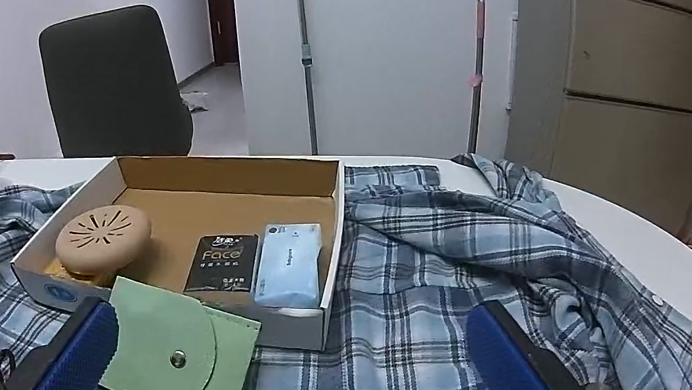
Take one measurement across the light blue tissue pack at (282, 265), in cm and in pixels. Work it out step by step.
Physical span ≈ 4.1 cm
Opposite edges: (259, 265), (318, 266)
Span in the image = √((318 − 259)² + (266 − 265)²) = 59 px
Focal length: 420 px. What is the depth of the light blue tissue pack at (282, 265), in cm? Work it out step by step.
Depth = focal length × physical span ÷ span in the image = 420 × 4.1 ÷ 59 = 29.2 cm
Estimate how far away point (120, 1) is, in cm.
259.6
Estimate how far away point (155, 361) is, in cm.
21.4
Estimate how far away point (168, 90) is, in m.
1.186
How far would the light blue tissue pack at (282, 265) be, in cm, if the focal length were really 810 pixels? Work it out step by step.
Depth = focal length × physical span ÷ span in the image = 810 × 4.1 ÷ 59 = 56.3 cm
